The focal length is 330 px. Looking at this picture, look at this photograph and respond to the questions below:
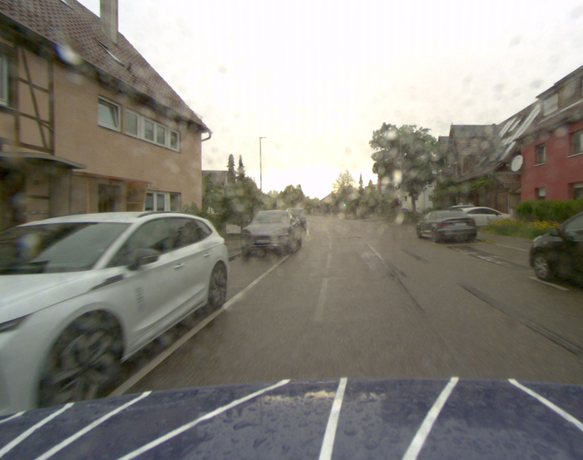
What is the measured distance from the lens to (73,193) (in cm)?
1032

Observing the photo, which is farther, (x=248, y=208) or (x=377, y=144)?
(x=377, y=144)

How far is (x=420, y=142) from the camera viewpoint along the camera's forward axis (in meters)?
29.7

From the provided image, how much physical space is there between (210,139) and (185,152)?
1.83 meters

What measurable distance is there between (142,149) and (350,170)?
65.3 meters

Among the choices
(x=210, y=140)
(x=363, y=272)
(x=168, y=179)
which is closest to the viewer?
(x=363, y=272)

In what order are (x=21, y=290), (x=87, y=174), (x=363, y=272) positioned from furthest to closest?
(x=87, y=174) > (x=363, y=272) > (x=21, y=290)

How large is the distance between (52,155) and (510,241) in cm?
1582

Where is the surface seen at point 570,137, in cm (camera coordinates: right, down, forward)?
(1313, -435, 1326)

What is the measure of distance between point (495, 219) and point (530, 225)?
603 centimetres

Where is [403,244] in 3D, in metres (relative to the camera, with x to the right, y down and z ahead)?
(5.38, 0.67, 14.81)

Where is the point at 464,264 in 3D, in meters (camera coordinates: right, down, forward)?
(5.02, 1.01, 8.80)

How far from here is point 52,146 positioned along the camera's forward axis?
9.64 m

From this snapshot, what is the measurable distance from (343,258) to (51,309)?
30.2 feet

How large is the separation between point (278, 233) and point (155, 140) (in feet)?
20.9

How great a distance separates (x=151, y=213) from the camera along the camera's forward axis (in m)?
13.9

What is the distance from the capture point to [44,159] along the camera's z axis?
9420 millimetres

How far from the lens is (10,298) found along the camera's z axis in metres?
3.00

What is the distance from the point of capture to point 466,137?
97.8 ft

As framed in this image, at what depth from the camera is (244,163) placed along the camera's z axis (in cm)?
7636

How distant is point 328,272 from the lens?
8.97 m

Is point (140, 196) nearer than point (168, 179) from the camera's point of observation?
Yes

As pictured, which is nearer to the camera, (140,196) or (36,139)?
(36,139)
